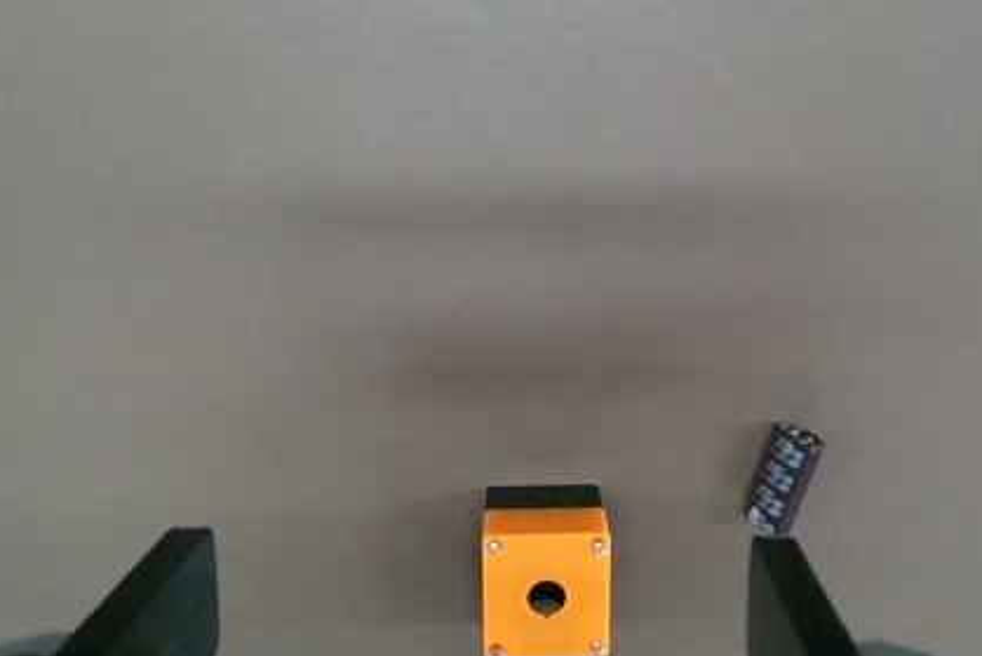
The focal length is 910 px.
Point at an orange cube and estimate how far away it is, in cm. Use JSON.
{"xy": [546, 574], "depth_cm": 51.0}
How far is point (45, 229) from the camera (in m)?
0.52
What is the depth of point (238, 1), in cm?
50.8
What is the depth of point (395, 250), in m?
0.54
